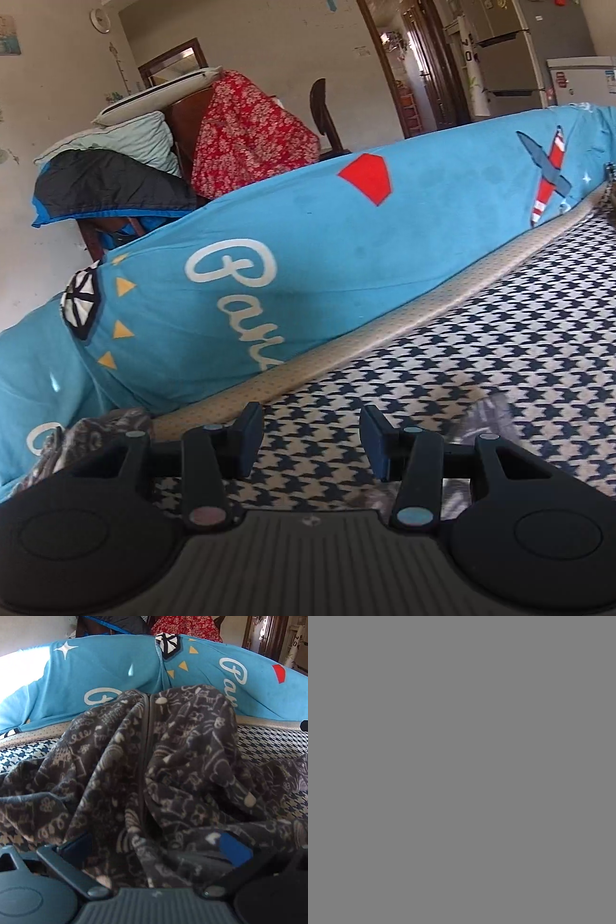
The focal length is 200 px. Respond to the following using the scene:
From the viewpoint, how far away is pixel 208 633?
3.196ft

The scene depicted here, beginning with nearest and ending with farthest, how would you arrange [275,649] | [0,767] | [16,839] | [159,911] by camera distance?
1. [159,911]
2. [16,839]
3. [0,767]
4. [275,649]

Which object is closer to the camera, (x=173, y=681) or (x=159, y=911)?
(x=159, y=911)

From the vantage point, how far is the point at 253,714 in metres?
0.47

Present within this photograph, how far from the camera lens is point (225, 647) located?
38.8cm

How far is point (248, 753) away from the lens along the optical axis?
1.123 feet

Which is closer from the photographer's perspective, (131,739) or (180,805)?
(180,805)

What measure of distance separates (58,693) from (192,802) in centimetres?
34.3

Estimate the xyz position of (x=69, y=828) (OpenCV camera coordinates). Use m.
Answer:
(-0.085, 0.058, 0.178)

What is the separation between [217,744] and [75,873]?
205mm

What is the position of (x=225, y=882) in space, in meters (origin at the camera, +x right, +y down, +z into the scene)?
(0.027, 0.042, 0.062)

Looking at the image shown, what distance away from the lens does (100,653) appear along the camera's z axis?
13.56 inches

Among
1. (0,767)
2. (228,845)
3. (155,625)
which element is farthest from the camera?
(155,625)

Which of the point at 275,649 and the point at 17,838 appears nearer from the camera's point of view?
the point at 17,838

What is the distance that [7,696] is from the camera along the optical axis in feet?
1.06

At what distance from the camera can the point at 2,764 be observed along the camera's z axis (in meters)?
0.29

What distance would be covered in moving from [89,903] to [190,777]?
0.651 ft

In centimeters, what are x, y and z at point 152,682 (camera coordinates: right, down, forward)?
(-0.2, -18.8, 39.2)

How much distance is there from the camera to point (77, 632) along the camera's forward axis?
1057mm

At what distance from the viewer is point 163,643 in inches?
14.15

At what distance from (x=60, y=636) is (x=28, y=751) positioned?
1261mm

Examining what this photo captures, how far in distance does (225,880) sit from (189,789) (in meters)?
0.17

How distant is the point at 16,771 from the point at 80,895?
24.5 cm
